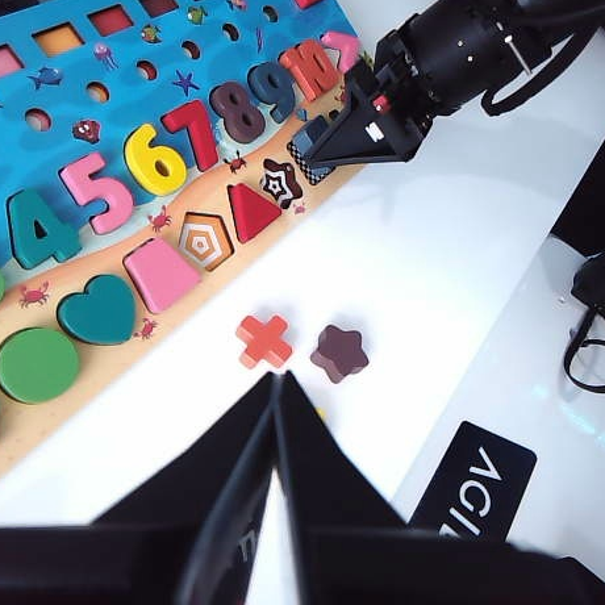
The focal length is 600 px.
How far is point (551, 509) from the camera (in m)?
0.50
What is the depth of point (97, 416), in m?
0.33
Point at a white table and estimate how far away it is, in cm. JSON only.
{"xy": [432, 276], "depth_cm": 50.0}
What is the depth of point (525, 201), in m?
0.61
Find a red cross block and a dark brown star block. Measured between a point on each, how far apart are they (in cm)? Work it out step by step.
Red cross block: pixel (263, 341), depth ≈ 38.9 cm
Dark brown star block: pixel (339, 353), depth ≈ 40.6 cm
Gap in the image plane ≈ 5.2 cm
Depth gap = 40.6 - 38.9 = 1.7 cm
Distance = sqrt(gap in the image plane^2 + depth gap^2) = sqrt(5.2^2 + 1.7^2) = 5.5 cm
